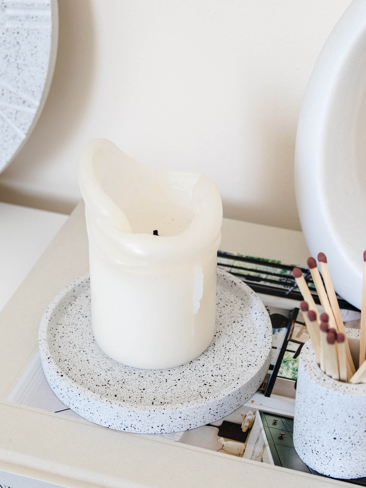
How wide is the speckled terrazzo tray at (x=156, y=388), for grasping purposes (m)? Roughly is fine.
around 0.12 meters
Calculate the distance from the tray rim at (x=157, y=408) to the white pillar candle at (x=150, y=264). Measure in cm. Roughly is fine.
around 8 centimeters
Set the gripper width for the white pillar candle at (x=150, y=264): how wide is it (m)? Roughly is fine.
around 0.07 meters
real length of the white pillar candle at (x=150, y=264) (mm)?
around 125 millimeters
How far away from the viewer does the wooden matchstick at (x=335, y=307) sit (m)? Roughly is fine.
around 0.38 meters
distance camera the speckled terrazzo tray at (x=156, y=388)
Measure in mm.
around 411 millimeters
